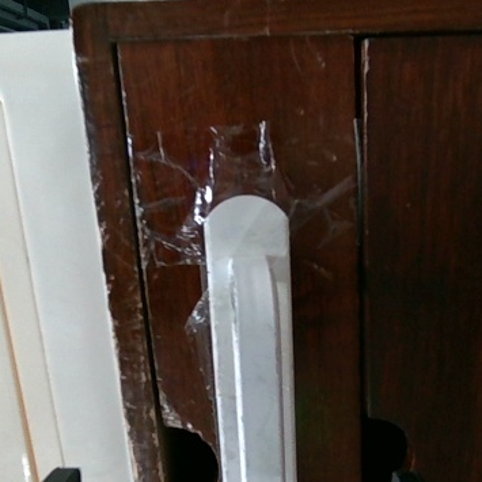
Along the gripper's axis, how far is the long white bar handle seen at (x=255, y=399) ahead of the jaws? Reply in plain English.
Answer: 1.2 centimetres or so.
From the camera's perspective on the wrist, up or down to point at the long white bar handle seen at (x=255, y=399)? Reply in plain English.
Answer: Up from the camera's view.
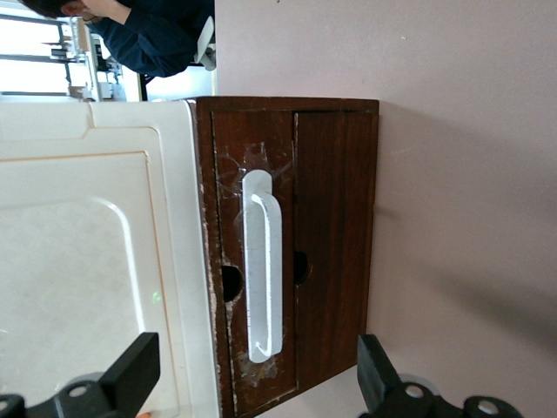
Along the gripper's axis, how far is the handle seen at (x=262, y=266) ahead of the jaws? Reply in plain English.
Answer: 16.8 centimetres or so.
